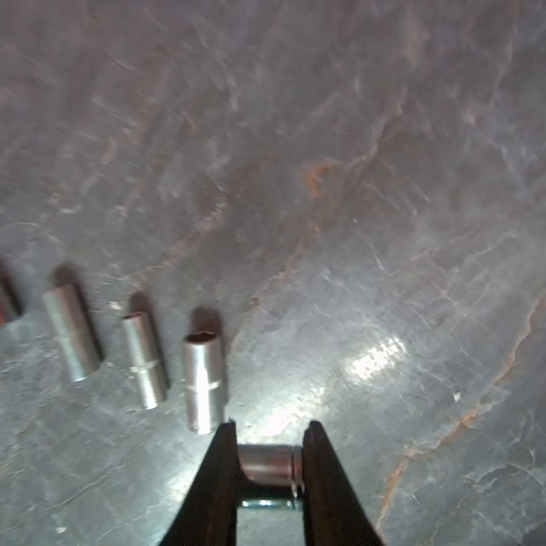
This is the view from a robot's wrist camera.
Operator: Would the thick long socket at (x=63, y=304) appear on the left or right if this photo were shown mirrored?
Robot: right
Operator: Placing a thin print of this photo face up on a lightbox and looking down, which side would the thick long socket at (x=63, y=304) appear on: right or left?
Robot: left
